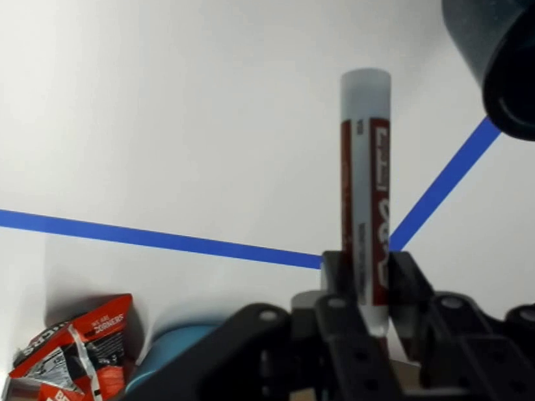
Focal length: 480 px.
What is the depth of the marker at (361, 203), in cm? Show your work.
True span ≈ 1.6 cm
Edges: (342, 203), (389, 203)
Apparent span = 389 - 342 = 47 px
Depth = focal length · true span / apparent span = 480 · 1.6 / 47 = 16.3 cm
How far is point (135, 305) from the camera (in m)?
0.543
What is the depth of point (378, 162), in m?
0.159
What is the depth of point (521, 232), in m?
0.498
